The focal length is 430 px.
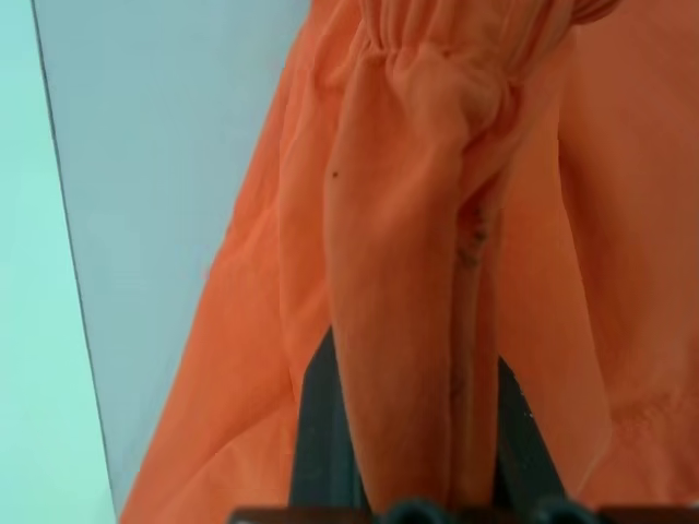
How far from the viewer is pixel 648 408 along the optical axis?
0.414 feet

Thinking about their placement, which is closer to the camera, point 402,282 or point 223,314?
point 402,282

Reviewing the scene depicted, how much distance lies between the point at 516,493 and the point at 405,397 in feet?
0.07

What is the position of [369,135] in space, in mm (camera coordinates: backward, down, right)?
(-69, -20, 3)

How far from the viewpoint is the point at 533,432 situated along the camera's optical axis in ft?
0.21

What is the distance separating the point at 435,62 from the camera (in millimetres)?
66

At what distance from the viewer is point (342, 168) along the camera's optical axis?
6.8cm

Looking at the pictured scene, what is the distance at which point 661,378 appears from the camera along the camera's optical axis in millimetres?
124

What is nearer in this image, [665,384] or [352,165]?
[352,165]

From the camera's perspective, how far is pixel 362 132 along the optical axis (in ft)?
0.23

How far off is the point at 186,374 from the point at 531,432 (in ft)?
0.37

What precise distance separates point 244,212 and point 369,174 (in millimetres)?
108

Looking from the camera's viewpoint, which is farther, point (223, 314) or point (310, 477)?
point (223, 314)

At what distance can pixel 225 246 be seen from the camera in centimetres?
16.8

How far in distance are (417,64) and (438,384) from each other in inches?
1.91

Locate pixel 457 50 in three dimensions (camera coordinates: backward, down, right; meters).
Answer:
(-0.066, -0.033, 0.017)

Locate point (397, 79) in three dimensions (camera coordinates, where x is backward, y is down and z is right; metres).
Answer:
(-0.069, -0.030, 0.008)

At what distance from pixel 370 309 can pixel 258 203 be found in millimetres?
98

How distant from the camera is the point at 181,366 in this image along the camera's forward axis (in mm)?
147

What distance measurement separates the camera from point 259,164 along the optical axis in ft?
0.55

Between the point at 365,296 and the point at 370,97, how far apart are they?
0.109 feet
